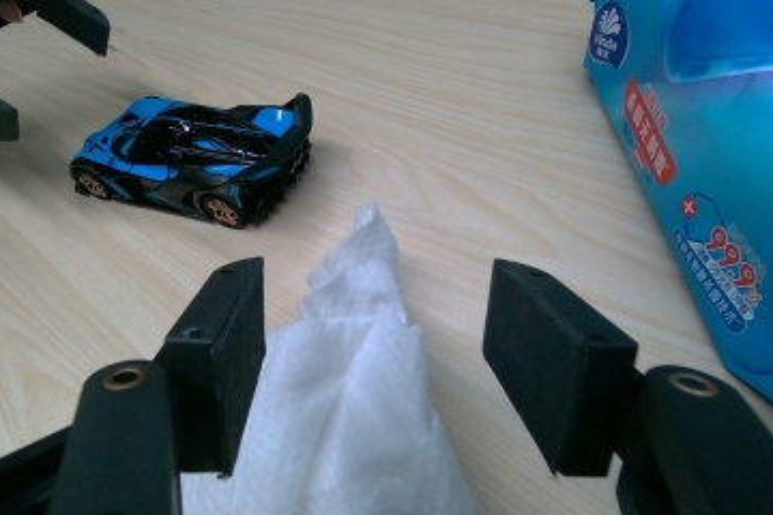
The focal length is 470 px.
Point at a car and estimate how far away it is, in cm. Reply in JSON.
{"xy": [190, 159], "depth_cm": 22.5}
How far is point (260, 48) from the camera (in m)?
0.350
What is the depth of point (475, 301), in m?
0.177
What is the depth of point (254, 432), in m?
0.128
